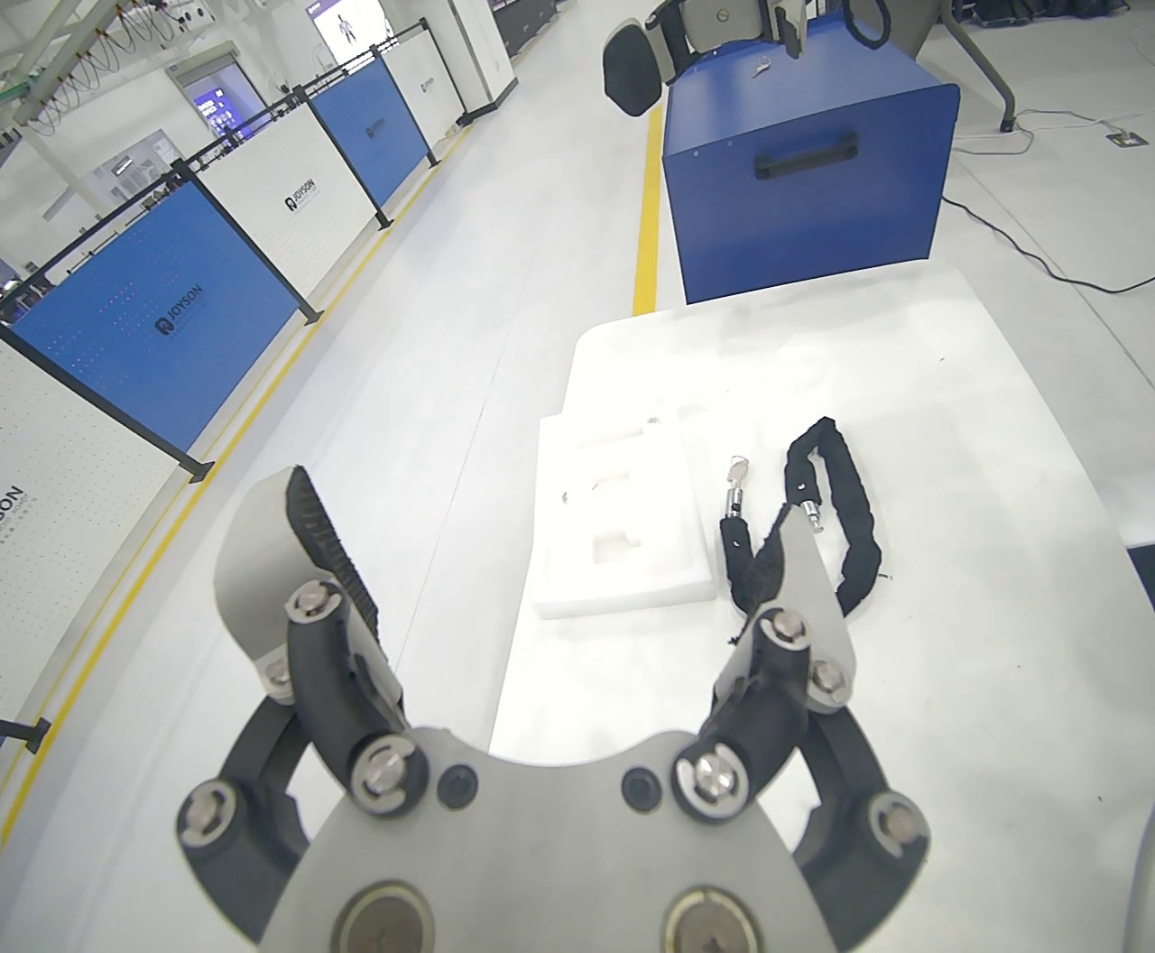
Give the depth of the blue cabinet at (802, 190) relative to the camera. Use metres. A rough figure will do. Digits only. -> 0.65
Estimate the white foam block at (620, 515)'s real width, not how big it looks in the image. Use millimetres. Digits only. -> 199
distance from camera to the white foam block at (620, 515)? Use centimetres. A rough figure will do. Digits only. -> 53
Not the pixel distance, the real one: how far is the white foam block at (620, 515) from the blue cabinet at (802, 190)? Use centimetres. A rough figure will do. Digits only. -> 60
